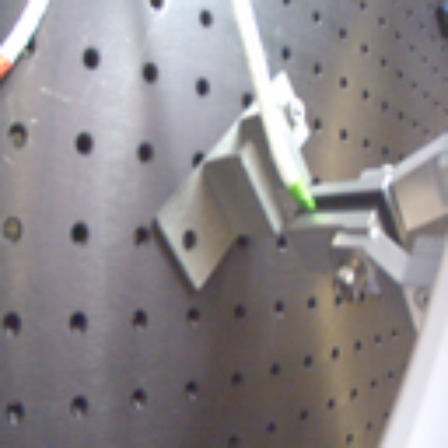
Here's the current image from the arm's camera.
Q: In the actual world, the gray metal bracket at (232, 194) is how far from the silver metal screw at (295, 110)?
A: 5.7 centimetres
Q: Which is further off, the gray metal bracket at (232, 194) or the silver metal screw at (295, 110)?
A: the silver metal screw
